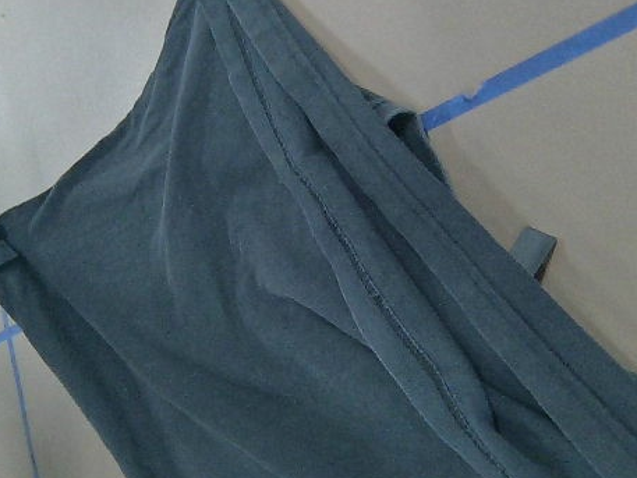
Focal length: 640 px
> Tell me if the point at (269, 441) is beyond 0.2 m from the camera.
yes
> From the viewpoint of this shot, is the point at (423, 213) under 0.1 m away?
no
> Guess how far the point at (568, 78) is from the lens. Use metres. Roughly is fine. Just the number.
0.29
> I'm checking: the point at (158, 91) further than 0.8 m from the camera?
no
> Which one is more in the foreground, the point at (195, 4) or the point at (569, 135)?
point at (569, 135)
